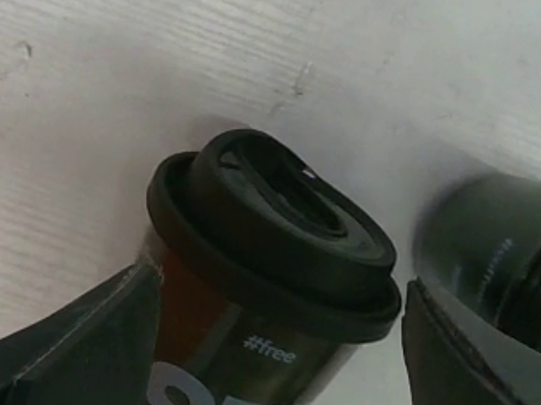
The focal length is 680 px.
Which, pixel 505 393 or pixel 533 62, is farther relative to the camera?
pixel 533 62

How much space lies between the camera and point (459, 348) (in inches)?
3.84

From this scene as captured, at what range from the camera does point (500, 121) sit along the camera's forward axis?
0.276 meters

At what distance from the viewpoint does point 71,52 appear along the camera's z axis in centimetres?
23.7

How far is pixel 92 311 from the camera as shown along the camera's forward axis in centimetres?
11.6

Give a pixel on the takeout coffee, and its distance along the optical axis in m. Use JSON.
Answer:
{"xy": [254, 312], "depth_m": 0.184}

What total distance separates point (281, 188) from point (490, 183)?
0.089 metres

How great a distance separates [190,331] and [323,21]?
12.6cm

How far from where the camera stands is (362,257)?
199 mm

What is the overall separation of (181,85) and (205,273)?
0.287ft

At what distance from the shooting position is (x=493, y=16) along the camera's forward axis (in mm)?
264

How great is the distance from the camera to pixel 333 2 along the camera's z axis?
0.250 m

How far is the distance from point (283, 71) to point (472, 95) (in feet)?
0.259

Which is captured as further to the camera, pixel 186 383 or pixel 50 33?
pixel 50 33

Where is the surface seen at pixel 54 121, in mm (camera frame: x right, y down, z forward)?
(-76, -28, 242)

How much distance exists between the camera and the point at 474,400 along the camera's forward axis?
8.6cm

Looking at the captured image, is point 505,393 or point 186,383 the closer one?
point 505,393

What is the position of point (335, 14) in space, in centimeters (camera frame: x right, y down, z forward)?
(2.4, -7.0, 25.2)
